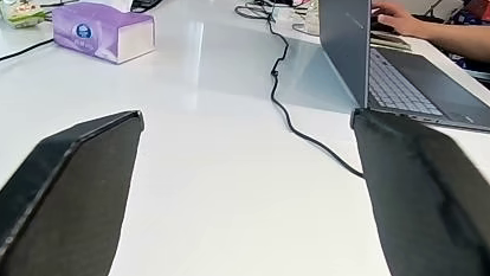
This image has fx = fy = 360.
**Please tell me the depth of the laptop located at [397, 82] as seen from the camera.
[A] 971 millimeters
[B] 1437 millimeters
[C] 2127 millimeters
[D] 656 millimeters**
[D] 656 millimeters

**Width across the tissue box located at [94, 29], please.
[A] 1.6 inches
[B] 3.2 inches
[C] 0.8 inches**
[B] 3.2 inches

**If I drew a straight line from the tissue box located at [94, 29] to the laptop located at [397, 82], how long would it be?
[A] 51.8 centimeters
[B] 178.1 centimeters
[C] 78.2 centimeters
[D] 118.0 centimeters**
[A] 51.8 centimeters

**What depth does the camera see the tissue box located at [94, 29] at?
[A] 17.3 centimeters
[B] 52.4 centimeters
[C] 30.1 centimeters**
[B] 52.4 centimeters

